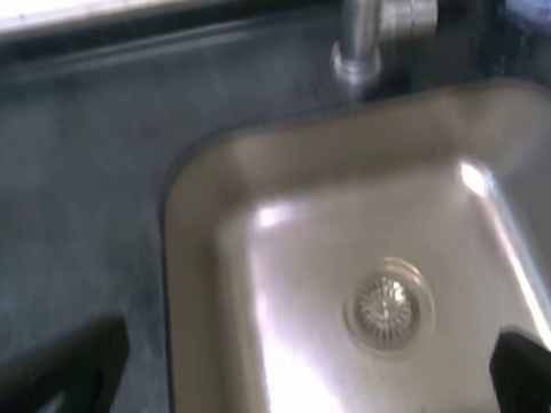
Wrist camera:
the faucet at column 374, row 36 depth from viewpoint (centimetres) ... 30
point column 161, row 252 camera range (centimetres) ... 31
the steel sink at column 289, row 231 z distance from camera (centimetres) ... 32
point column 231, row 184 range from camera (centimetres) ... 34
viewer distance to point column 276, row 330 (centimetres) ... 30
